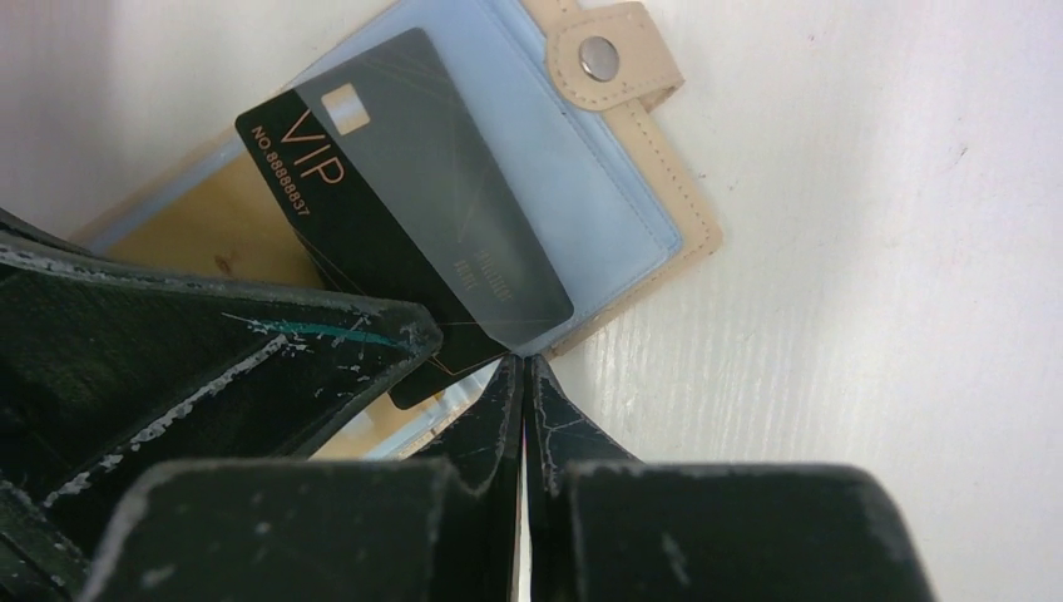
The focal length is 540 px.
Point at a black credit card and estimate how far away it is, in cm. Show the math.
Position in the image: (370, 153)
Edges: (327, 73), (486, 362)
Apparent size = sqrt((486 - 327)**2 + (362 - 73)**2) = 330 px
Real size ~ 8.4 cm
Depth = focal length * real size / apparent size = 540 * 8.4 / 330 = 13.7 cm
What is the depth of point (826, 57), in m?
0.150
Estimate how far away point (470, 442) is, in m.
0.085
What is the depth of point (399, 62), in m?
0.138
